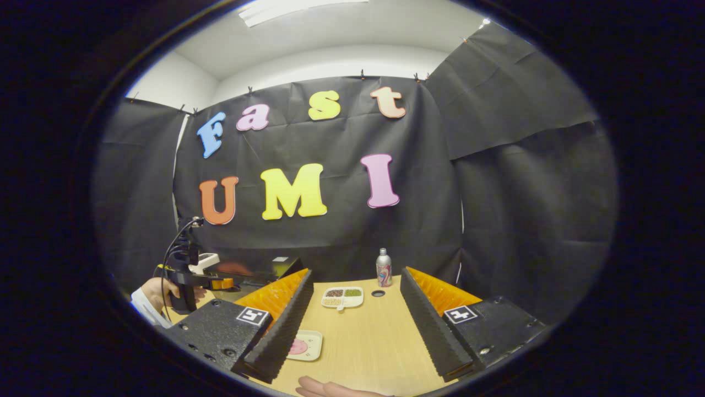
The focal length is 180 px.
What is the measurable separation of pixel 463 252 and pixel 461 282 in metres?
0.224

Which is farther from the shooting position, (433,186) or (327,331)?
(433,186)

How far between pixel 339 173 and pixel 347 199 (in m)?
0.160

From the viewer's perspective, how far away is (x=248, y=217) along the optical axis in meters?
0.881

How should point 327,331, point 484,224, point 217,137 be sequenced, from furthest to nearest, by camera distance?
point 217,137 > point 484,224 > point 327,331

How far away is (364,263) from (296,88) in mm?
1351

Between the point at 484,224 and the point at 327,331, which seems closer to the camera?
the point at 327,331

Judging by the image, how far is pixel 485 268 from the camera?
0.657 metres

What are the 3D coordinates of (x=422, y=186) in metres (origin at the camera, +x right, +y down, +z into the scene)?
(0.375, -0.101, 0.926)

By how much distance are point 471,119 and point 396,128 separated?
17.50 inches

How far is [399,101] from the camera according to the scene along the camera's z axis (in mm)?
959

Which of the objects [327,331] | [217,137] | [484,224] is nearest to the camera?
[327,331]

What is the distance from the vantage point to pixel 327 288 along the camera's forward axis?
714mm

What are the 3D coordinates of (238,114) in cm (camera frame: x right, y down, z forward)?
(-78.8, -68.1, 87.9)

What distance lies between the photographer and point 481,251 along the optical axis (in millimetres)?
707

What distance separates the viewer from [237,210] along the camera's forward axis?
87.7 cm

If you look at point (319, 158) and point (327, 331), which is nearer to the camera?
point (327, 331)

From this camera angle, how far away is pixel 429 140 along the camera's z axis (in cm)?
93.1

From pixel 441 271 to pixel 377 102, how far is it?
1229 mm

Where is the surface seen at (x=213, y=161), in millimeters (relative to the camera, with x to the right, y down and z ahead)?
(-911, -297, 854)

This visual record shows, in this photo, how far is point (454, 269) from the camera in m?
0.879

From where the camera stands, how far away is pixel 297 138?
928 mm

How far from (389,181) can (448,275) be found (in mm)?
737
